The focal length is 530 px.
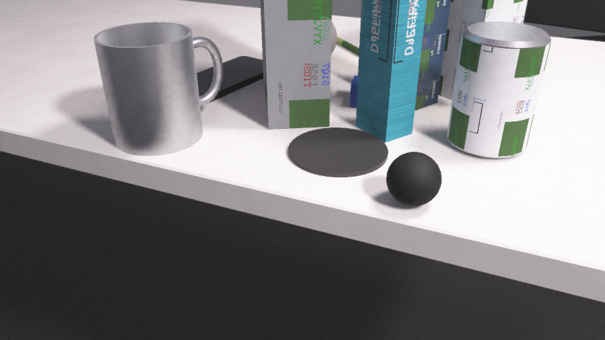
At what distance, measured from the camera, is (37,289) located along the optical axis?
4.859 feet

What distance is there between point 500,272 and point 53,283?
56.03 inches

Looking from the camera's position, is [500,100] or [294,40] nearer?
[500,100]

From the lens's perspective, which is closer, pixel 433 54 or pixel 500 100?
pixel 500 100

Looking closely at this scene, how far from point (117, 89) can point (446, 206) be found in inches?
11.77

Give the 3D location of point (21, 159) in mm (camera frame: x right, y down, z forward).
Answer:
(-1139, -43, 2144)

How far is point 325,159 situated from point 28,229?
1564 mm

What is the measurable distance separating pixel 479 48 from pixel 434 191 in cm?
13.6

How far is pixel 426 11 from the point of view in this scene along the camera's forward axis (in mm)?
531

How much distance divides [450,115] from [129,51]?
298 millimetres

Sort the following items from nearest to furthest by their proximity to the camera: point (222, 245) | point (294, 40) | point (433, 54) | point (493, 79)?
point (493, 79) → point (294, 40) → point (433, 54) → point (222, 245)

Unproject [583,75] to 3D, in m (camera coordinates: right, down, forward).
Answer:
(0.362, -0.122, 0.682)

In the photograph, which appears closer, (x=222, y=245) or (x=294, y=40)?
(x=294, y=40)

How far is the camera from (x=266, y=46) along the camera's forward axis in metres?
0.501

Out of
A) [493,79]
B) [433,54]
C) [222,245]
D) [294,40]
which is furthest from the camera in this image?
[222,245]

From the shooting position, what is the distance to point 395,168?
40.4 centimetres

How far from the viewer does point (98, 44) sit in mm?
456

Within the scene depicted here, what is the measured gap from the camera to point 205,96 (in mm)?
547

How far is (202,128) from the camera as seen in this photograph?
53.4 cm

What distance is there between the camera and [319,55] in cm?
51.0

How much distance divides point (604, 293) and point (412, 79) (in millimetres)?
243

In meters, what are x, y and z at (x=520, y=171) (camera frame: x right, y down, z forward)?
(0.194, 0.001, 0.468)

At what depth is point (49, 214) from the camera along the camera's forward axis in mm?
1799
